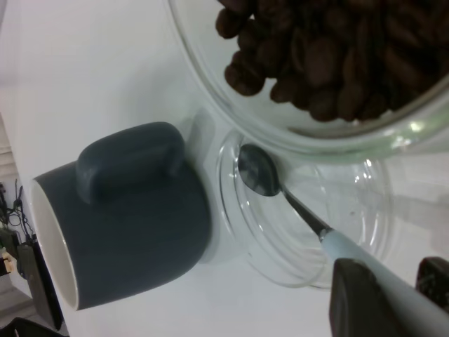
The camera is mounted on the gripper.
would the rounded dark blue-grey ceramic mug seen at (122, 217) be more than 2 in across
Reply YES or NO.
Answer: YES
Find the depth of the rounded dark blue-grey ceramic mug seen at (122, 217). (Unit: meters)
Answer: 0.231 m
